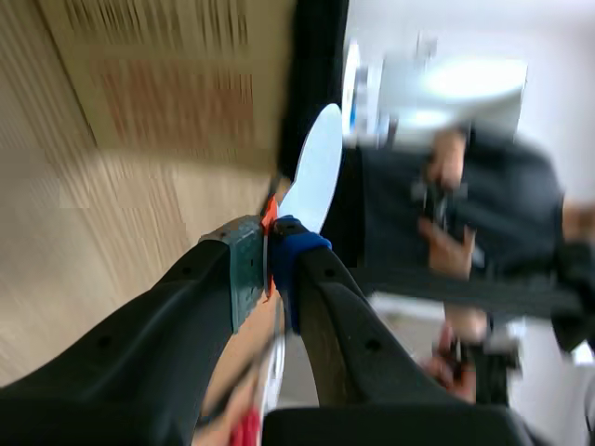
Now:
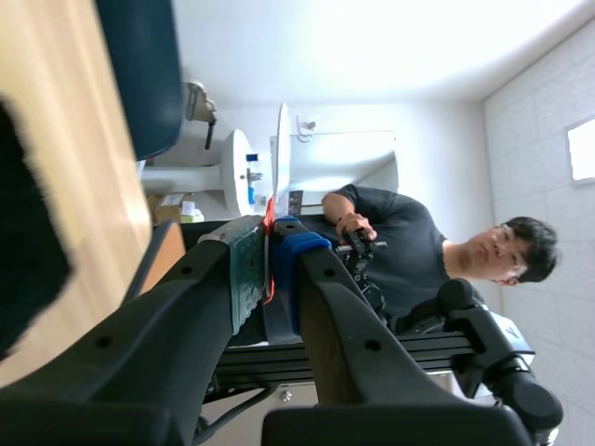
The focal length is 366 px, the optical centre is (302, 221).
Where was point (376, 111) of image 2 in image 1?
[514, 38]
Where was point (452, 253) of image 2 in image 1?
[573, 210]
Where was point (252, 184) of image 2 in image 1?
[355, 107]
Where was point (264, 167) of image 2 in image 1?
[372, 87]
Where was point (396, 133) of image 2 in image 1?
[531, 69]
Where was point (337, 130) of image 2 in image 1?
[462, 57]
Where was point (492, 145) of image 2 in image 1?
out of view
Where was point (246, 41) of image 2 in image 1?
out of view
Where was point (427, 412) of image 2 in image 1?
on the gripper
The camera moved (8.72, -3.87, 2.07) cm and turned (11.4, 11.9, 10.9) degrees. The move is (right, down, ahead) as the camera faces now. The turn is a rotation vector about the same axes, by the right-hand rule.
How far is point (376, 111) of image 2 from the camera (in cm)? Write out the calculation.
Same point in image 1: (514, 38)
Lens distortion: small
Corrected for the turn = (514, 38) rotated by (-11.4, -11.9, -10.9) degrees = (385, 108)
Parallax in x = 385 - 376 = 9 px, too small to triangulate
Depth by eye: about 265.8 cm
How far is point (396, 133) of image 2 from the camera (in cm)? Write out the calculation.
Same point in image 1: (531, 69)
Lens distortion: small
Corrected for the turn = (531, 69) rotated by (-11.4, -11.9, -10.9) degrees = (405, 131)
Parallax in x = 405 - 396 = 9 px, too small to triangulate
Depth by eye: about 266.1 cm
